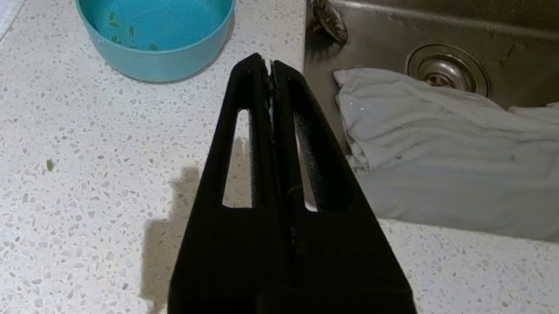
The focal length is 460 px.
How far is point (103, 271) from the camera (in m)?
0.270
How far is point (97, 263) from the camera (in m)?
0.272
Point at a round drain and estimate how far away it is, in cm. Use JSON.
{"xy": [442, 65], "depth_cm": 64.3}
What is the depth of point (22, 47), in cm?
34.5
